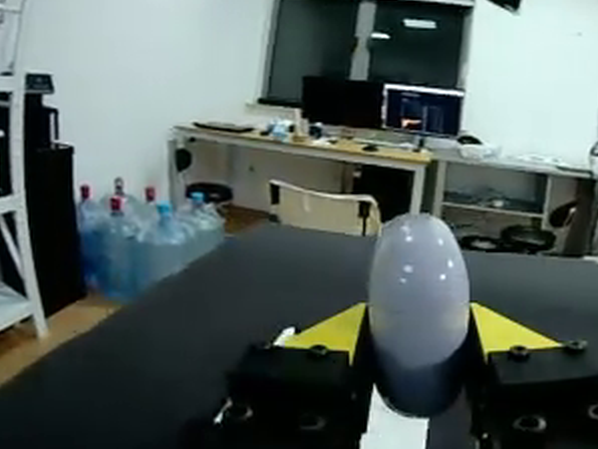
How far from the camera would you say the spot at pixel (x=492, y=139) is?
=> The camera is separated from the spot at pixel (x=492, y=139) by 269.0 centimetres.
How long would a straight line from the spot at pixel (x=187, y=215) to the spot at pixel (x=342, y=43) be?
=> The segment joining the spot at pixel (x=187, y=215) and the spot at pixel (x=342, y=43) has a length of 190.8 centimetres.
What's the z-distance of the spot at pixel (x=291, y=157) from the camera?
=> From the viewpoint of this photo, the spot at pixel (x=291, y=157) is 315.1 centimetres away.
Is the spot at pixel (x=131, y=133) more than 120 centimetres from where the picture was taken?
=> yes
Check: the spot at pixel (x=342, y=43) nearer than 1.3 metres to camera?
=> no
